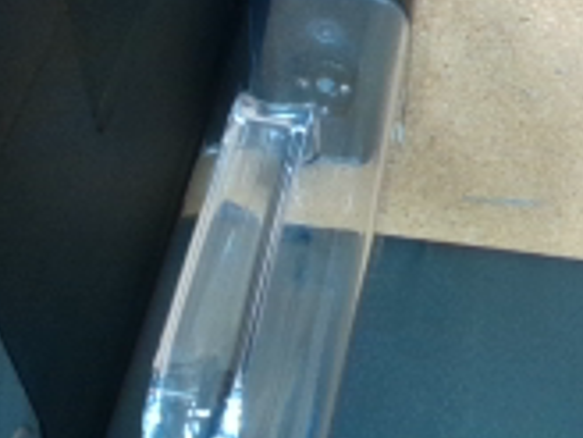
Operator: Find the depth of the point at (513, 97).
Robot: 21.9 inches
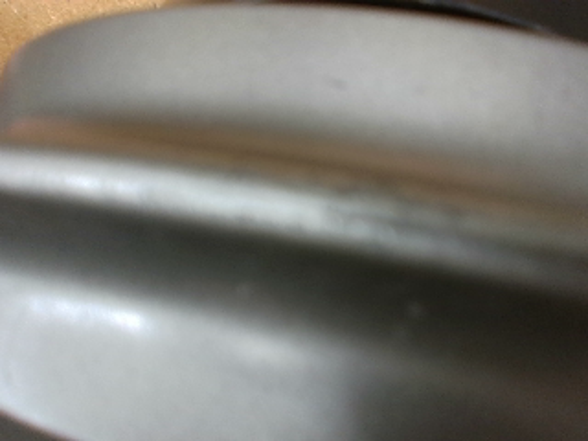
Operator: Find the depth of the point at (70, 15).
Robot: 19.2 inches
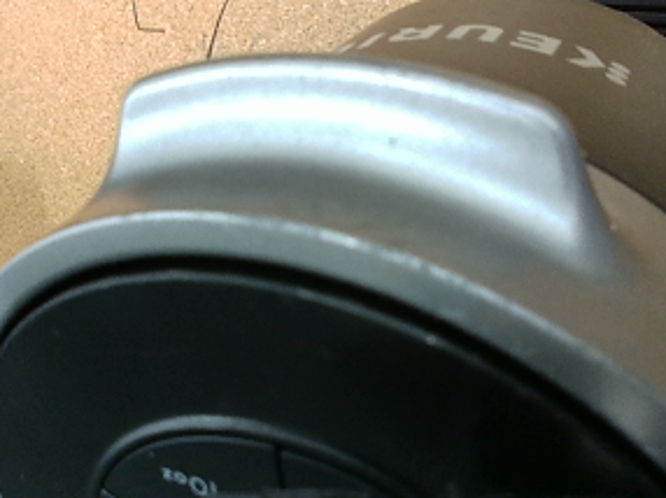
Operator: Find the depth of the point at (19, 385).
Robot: 3.7 inches
